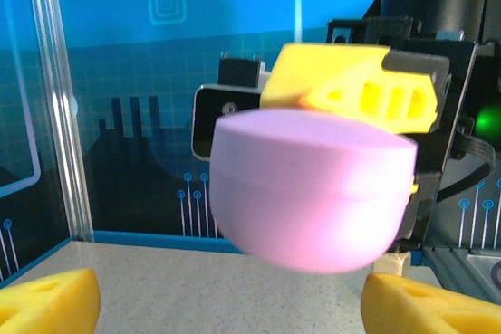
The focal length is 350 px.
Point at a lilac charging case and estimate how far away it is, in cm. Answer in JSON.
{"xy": [310, 187], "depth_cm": 5.7}
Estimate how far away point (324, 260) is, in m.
0.063
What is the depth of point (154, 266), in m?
0.641
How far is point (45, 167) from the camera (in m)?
0.742
